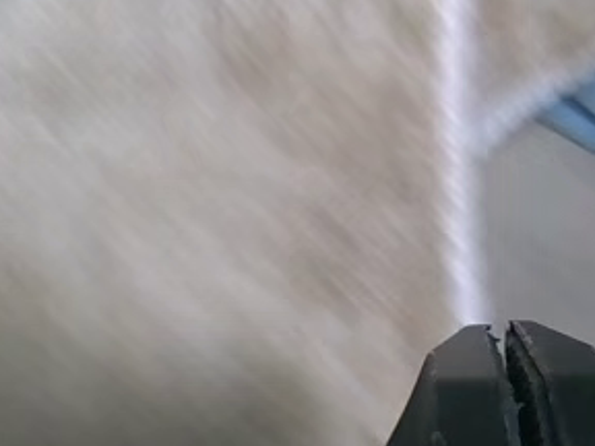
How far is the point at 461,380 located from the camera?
0.255 feet

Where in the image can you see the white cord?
(465, 83)

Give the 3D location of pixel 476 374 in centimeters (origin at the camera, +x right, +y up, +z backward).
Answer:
(1.8, -1.5, -7.8)

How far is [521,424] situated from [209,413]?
0.328 feet

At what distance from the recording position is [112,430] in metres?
0.161

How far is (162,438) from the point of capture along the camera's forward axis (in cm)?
16.1

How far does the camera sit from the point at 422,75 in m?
0.166

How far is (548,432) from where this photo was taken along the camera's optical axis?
6.8 centimetres

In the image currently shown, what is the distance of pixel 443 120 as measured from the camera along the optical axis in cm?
16.3

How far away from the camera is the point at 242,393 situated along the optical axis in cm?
16.6

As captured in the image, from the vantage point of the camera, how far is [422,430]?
7.2cm

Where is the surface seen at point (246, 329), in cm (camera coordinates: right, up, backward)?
(-1.0, -2.2, -17.2)
